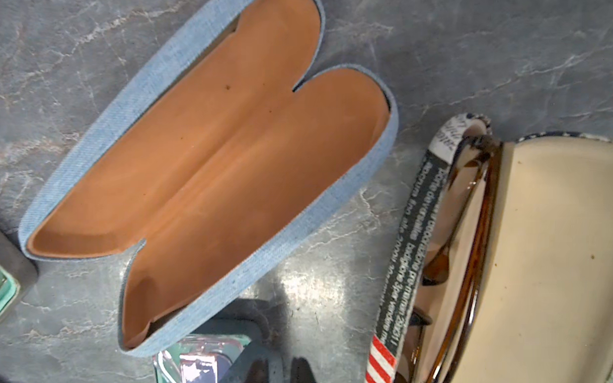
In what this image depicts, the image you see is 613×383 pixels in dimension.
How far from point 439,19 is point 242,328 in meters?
0.18

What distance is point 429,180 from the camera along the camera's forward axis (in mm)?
127

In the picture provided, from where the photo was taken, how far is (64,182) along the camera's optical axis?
11.4 centimetres

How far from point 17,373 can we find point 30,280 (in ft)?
0.25

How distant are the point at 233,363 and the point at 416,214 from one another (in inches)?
4.87

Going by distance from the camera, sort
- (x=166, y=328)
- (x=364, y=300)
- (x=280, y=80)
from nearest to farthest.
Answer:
(x=166, y=328)
(x=280, y=80)
(x=364, y=300)

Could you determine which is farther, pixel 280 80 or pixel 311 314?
pixel 311 314

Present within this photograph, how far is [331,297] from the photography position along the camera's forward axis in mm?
191

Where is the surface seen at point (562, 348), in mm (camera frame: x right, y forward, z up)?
(109, 154, -63)

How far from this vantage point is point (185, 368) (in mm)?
181

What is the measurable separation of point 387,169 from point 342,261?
2.06 inches

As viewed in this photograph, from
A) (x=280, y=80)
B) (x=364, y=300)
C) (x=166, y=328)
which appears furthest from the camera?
(x=364, y=300)

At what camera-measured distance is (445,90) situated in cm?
16.5

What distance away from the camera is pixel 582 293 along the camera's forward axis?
0.15m

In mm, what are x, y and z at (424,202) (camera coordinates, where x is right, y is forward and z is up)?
(43, 127, -4)

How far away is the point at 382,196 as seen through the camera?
0.581ft

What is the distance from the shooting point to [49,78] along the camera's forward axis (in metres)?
0.16

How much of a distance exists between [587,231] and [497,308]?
1.84 inches

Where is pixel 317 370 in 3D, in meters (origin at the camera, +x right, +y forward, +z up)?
(0.006, 0.202, -0.101)

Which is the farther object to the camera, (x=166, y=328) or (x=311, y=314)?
(x=311, y=314)

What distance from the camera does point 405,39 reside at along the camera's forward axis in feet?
0.53

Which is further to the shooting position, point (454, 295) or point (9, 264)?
point (9, 264)

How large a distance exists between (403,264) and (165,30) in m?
0.15
